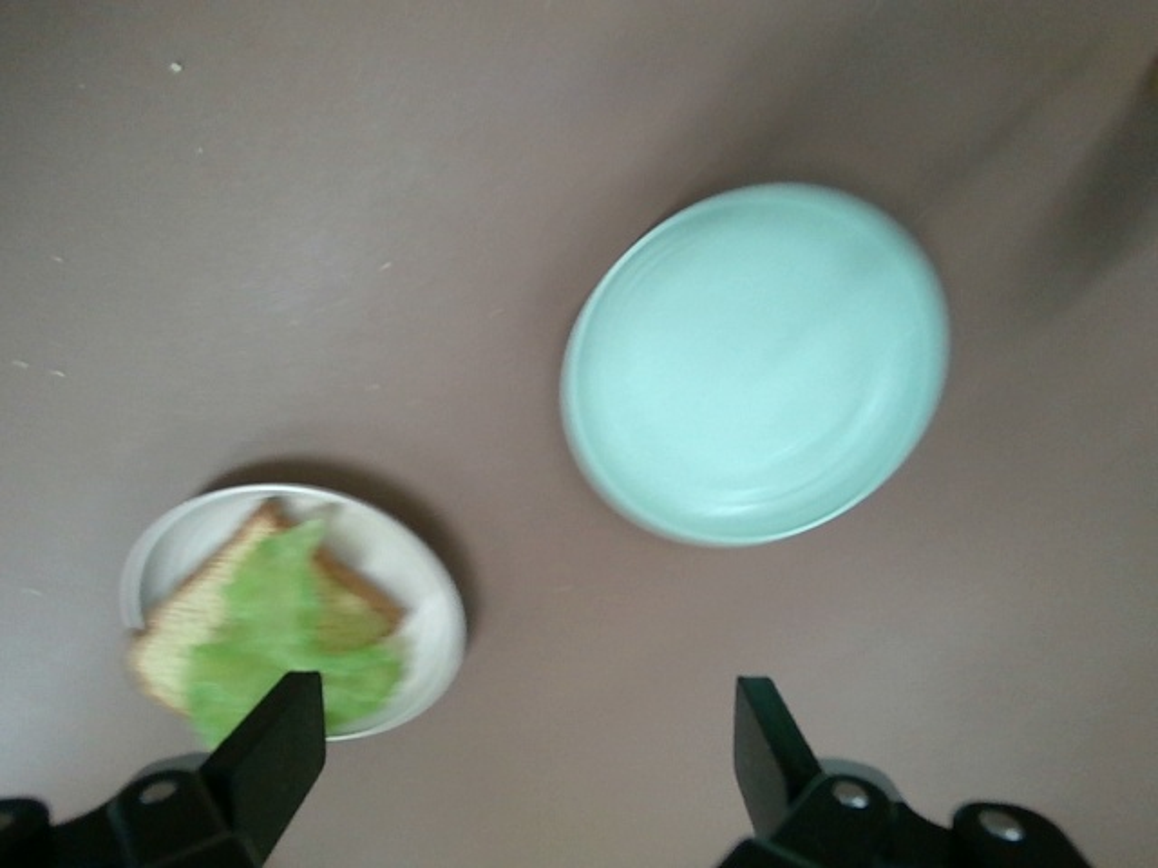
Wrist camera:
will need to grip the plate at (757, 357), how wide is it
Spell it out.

twenty-one centimetres

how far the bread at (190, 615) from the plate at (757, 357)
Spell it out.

thirty-six centimetres

